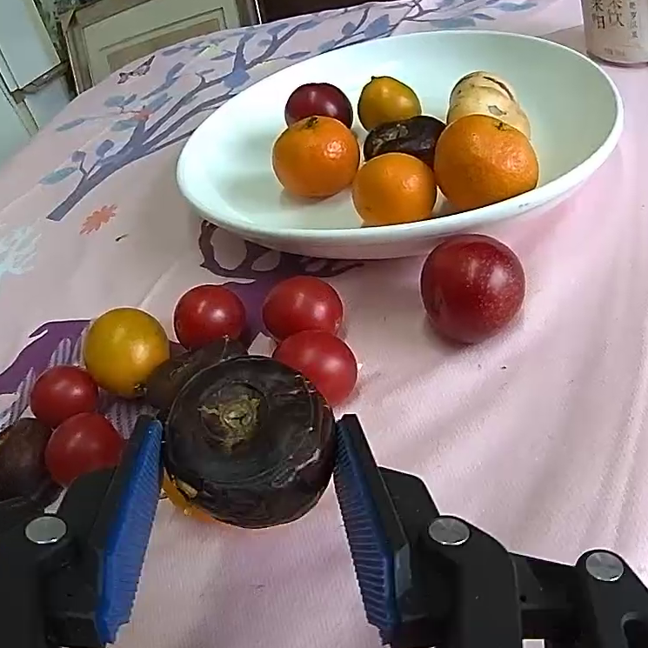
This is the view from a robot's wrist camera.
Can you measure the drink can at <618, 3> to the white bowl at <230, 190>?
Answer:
distance from the drink can at <618, 3> to the white bowl at <230, 190> is roughly 31.0 centimeters
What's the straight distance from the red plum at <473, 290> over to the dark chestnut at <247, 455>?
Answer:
Taking depth into account, the red plum at <473, 290> and the dark chestnut at <247, 455> are 10.2 centimeters apart.
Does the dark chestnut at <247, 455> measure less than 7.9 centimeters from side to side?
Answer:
yes
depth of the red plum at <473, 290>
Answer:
From the viewpoint of this photo, the red plum at <473, 290> is 16.9 centimeters away.
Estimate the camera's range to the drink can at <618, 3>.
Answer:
The scene depth at the drink can at <618, 3> is 27.0 centimeters.
